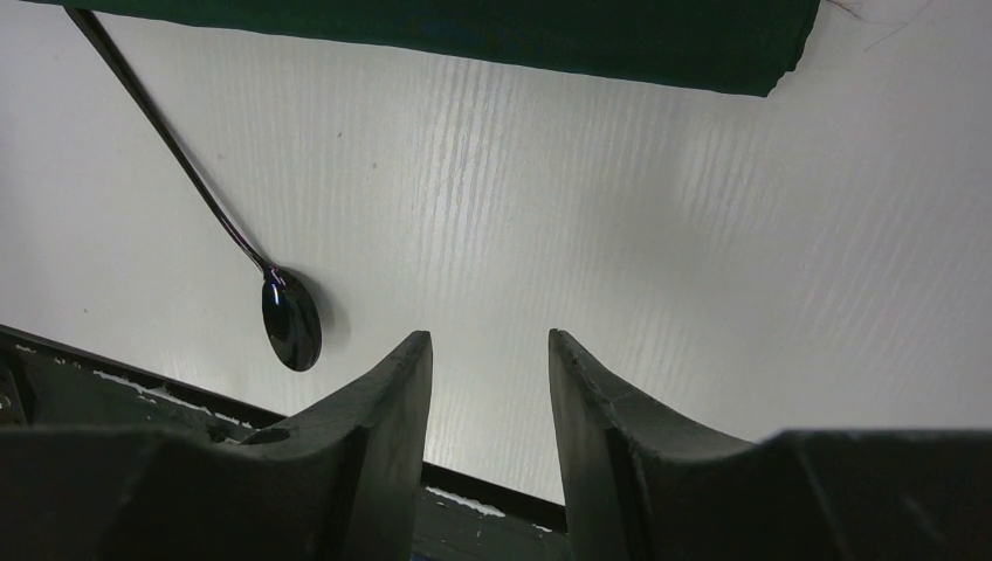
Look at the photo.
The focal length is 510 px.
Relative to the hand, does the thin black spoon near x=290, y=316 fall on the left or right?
left
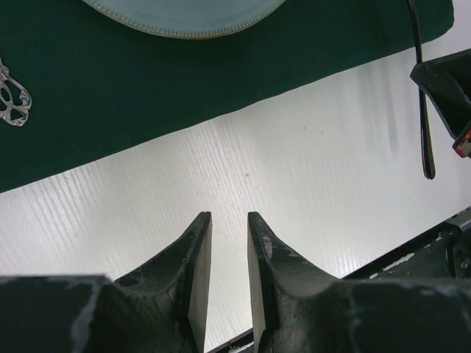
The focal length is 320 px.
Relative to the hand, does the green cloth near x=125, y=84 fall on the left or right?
left
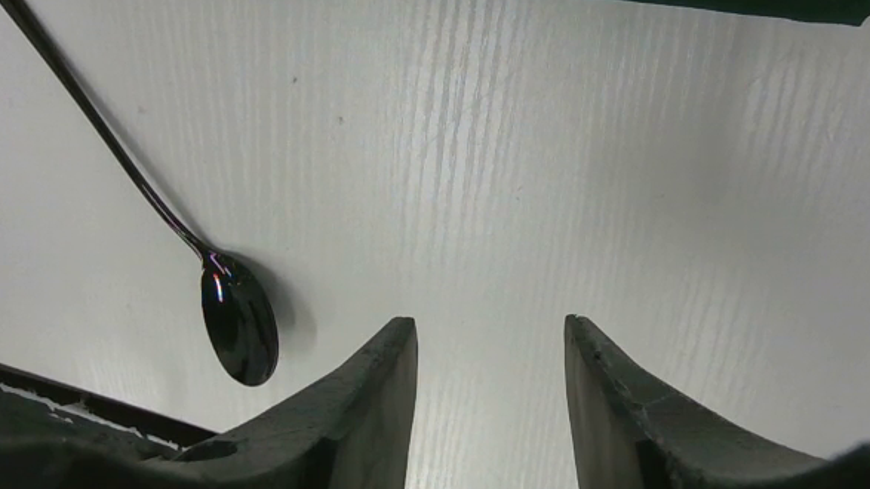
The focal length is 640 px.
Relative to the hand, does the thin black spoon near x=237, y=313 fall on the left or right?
left
